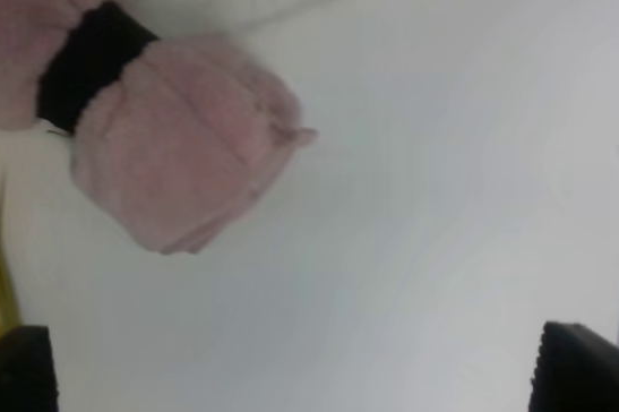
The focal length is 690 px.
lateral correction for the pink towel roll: 4 centimetres left.
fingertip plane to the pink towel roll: 16 centimetres.
